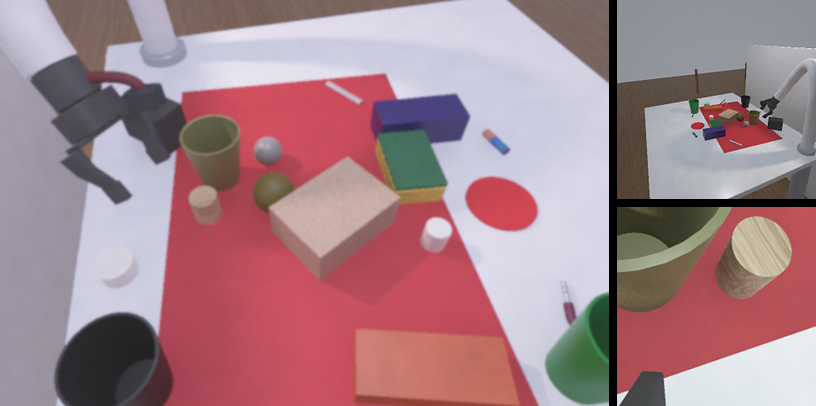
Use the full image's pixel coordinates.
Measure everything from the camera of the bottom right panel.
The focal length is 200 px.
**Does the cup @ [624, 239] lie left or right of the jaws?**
From what I can see, left.

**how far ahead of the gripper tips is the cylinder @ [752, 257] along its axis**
That'd be 46 mm.

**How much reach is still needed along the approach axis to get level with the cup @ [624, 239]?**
69 mm forward.

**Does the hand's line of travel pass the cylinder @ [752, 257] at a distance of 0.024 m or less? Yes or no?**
No.

